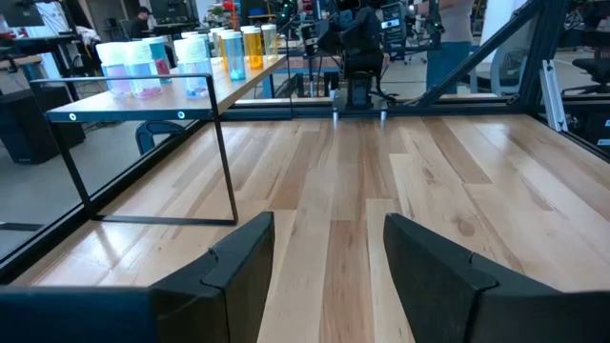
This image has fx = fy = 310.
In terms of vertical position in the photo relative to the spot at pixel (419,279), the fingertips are further up.
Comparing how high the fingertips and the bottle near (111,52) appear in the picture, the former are lower.
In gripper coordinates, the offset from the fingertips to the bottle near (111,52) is 23.7 cm left, 6.7 cm up and 28.1 cm forward.
